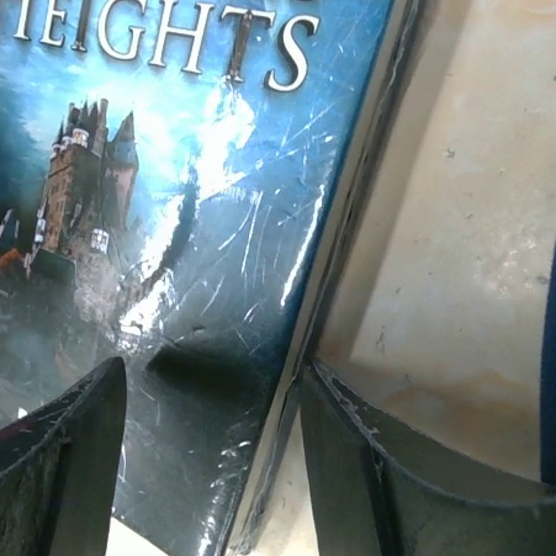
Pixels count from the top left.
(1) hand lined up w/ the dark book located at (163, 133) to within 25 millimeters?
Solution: No.
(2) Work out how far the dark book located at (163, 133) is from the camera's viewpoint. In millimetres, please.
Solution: 144 millimeters.
